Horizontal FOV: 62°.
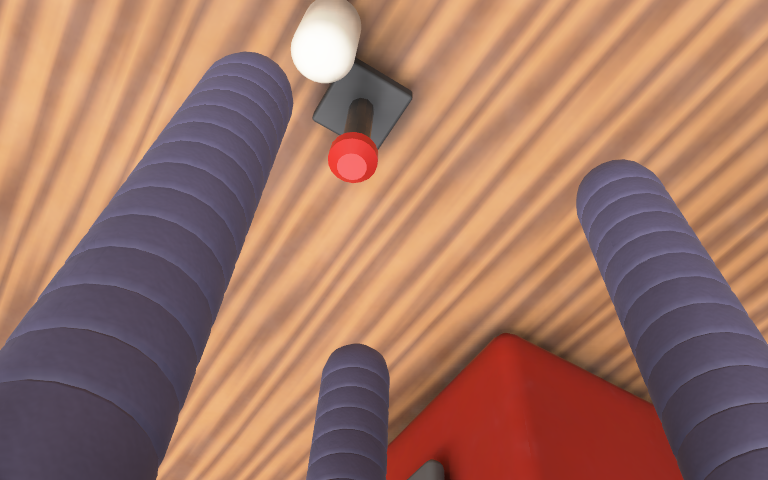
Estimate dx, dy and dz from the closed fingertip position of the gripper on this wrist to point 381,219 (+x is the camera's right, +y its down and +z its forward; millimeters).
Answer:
(-8, -14, 442)

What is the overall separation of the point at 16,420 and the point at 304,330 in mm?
628

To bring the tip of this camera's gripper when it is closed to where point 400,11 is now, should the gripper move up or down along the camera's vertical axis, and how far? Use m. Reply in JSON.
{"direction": "up", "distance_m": 0.167}

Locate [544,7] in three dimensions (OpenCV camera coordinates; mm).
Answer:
(119, -173, 470)

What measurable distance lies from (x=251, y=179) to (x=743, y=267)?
0.624 metres

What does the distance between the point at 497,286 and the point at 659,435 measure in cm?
23.3

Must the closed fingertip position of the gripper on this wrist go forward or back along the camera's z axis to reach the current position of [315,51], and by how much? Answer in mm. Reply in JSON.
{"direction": "forward", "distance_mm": 278}

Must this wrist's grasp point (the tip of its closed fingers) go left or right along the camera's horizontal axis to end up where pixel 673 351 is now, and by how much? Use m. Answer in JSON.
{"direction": "right", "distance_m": 0.034}

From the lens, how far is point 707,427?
7.5 centimetres

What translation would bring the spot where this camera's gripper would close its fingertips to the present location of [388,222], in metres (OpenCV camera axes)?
(-0.001, -0.011, 0.444)

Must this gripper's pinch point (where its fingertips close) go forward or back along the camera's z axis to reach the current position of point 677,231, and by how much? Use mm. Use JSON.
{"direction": "back", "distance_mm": 36}

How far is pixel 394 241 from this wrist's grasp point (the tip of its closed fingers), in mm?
456

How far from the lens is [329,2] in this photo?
0.453m

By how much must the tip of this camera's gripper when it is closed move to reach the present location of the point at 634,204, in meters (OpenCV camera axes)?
(0.039, -0.002, -0.030)

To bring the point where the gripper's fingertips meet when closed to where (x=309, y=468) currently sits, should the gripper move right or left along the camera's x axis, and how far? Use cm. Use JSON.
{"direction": "left", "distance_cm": 2.1}

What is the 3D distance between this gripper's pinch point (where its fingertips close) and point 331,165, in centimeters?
29.4

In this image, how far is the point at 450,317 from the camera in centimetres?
64.8

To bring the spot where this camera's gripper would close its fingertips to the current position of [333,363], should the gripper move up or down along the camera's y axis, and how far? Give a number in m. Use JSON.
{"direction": "down", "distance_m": 0.034}

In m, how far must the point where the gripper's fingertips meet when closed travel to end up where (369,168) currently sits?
0.288

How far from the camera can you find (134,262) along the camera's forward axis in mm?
62
